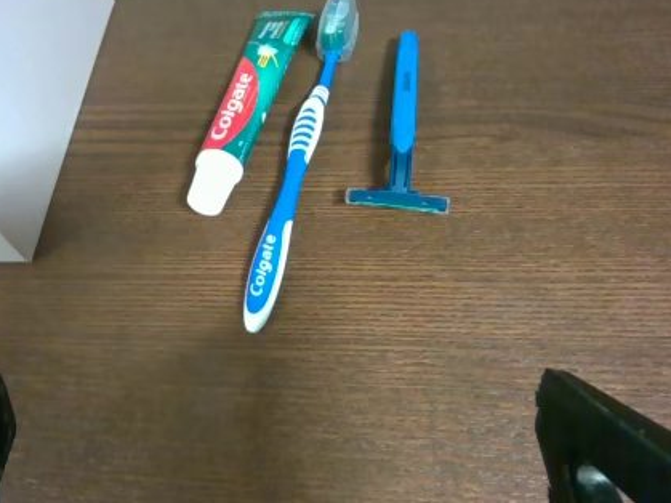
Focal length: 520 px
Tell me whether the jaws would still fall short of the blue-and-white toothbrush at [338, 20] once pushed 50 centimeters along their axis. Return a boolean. false
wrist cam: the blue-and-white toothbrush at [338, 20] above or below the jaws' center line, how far 5.0 centimeters up
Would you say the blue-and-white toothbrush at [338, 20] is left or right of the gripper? right
